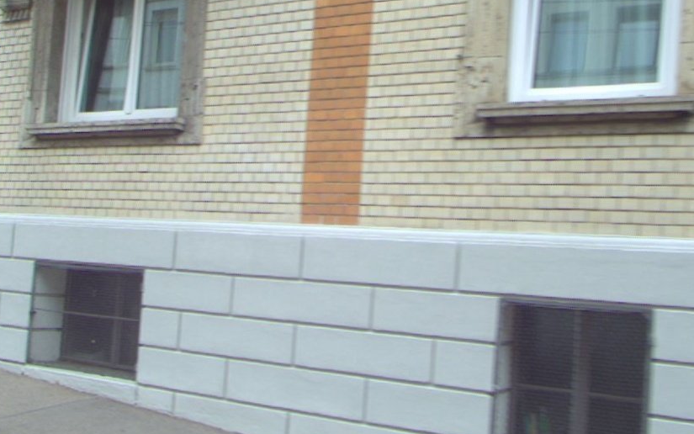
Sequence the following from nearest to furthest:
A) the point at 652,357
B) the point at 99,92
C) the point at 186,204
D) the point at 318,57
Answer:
the point at 652,357, the point at 318,57, the point at 186,204, the point at 99,92

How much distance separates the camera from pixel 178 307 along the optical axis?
668 cm

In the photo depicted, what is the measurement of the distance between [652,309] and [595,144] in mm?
1060

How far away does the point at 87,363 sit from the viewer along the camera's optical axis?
24.9 ft

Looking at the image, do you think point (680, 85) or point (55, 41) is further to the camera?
point (55, 41)

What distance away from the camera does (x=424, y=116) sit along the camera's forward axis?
595 centimetres

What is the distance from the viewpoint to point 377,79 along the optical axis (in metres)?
6.16

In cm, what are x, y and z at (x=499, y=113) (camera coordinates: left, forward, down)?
(-100, 562, -65)

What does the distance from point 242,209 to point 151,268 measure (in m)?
0.96

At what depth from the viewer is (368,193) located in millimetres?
6130

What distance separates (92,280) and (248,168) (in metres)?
1.86

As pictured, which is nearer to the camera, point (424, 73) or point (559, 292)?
point (559, 292)

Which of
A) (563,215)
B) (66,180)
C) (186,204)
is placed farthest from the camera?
(66,180)

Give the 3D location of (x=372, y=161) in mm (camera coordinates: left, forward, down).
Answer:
(-178, 6105, -392)

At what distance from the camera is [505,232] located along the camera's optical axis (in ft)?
18.4

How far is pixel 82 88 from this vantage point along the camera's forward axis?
7.99 m

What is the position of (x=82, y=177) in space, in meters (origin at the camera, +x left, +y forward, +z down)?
(2.42, 7.46, -0.35)

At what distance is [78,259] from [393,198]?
303cm

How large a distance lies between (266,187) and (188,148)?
840 mm

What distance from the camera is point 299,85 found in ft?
21.2

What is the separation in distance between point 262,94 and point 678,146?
3.06m

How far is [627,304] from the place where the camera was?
16.9 ft

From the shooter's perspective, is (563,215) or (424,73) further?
(424,73)
